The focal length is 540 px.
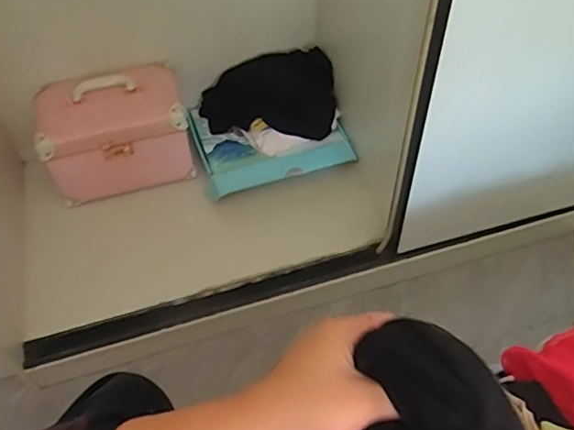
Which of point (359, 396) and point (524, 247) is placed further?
point (524, 247)

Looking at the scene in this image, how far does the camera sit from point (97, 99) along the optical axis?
1196mm

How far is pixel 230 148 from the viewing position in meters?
1.30

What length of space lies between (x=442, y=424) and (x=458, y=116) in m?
0.86

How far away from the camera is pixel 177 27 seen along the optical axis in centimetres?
126.9

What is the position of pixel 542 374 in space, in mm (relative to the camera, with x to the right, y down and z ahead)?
(278, 174, 584)

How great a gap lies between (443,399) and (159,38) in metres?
1.18

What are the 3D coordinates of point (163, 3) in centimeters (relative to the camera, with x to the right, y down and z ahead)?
(-27.6, -47.4, 119.6)

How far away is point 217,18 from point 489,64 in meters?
0.66

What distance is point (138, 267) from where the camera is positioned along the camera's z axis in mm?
1283

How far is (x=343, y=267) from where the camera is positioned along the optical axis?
3.819 feet

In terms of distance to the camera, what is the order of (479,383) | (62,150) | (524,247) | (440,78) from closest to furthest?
(479,383) → (440,78) → (62,150) → (524,247)

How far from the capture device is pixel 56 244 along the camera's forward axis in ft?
4.10

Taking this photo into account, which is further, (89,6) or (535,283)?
(535,283)

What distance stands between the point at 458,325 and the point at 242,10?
0.90m

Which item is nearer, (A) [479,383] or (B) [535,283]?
(A) [479,383]

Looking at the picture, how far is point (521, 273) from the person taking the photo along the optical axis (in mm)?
1210

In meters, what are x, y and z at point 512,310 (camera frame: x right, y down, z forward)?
(0.484, 0.205, 1.152)

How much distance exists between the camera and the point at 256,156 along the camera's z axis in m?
1.29

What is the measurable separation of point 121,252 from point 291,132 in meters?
0.50

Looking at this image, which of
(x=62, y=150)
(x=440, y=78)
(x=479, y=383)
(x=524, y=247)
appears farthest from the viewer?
(x=524, y=247)

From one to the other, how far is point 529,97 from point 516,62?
0.07 metres

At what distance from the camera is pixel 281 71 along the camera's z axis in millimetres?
1338
